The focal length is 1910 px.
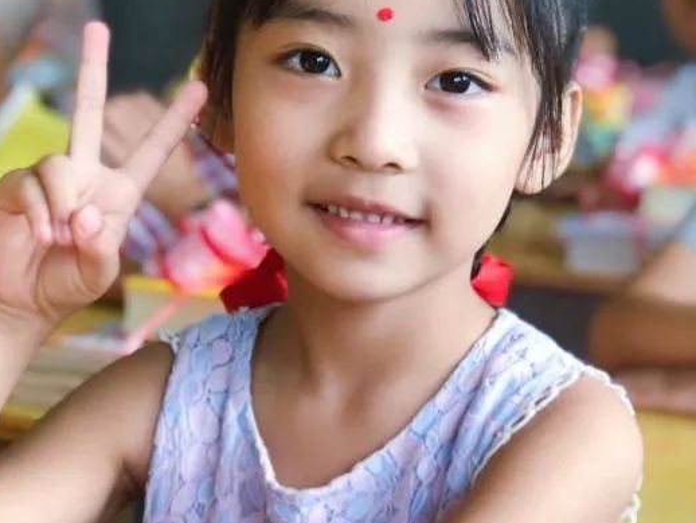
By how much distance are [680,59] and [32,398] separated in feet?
16.0

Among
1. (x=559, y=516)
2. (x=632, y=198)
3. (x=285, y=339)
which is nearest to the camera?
(x=559, y=516)

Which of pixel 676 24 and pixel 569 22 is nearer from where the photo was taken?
pixel 569 22

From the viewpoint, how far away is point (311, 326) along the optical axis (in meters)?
1.28

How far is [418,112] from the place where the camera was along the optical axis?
3.71ft

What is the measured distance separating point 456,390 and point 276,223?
171 mm

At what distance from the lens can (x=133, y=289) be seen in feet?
6.89

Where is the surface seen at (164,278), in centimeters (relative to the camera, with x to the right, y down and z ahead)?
(-20, 2, 213)

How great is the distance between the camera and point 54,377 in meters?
2.03

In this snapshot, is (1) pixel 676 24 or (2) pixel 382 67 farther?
(1) pixel 676 24

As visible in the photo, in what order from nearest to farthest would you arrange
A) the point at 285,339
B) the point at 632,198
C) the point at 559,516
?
the point at 559,516 < the point at 285,339 < the point at 632,198

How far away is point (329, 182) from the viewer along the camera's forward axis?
114 centimetres

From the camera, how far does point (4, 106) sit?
291 cm

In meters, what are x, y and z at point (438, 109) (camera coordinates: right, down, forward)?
(0.05, -0.09, 1.14)

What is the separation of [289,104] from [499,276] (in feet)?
1.01

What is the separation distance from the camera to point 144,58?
7921mm

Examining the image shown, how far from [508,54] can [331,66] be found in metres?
0.11

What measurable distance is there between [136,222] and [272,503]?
1414mm

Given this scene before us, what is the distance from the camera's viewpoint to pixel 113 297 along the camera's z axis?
249 centimetres

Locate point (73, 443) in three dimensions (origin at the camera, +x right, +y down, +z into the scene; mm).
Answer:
(-184, 121, 1280)

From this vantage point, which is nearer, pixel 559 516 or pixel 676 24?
pixel 559 516

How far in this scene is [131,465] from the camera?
1312mm

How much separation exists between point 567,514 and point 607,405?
0.30ft
